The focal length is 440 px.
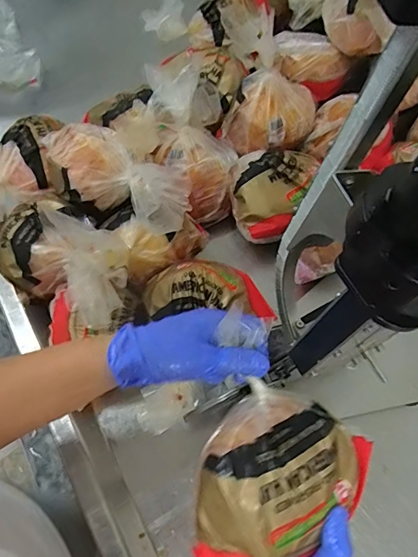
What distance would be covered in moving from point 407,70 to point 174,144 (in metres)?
0.38

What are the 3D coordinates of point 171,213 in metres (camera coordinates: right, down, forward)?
(-0.041, -0.072, 0.482)

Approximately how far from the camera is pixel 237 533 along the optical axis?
319 mm

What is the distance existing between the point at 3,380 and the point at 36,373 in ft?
0.08

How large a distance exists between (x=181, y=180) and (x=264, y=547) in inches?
13.90

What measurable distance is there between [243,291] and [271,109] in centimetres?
26.4

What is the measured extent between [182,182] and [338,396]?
317mm

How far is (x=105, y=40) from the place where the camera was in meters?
0.86

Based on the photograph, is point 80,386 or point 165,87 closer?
point 80,386

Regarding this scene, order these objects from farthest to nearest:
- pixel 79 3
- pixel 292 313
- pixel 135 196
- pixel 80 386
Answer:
pixel 79 3 > pixel 135 196 > pixel 292 313 > pixel 80 386

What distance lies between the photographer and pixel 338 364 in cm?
54.1

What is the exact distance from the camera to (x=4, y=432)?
0.35 m

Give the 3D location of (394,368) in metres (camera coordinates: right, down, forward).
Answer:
(0.225, 0.109, 0.529)

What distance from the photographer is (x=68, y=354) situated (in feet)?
1.14

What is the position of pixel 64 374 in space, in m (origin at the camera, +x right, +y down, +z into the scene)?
(-0.115, 0.076, 0.346)

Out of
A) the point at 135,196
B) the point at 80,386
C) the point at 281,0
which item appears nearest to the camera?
the point at 80,386

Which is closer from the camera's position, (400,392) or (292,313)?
(292,313)

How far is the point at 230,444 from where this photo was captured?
0.34m

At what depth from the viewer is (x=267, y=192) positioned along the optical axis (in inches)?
22.66

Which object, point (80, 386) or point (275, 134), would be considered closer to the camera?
point (80, 386)

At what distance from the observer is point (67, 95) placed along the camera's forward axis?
786mm

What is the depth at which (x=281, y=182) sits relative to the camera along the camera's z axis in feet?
1.90

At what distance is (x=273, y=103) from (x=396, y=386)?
40.3 centimetres
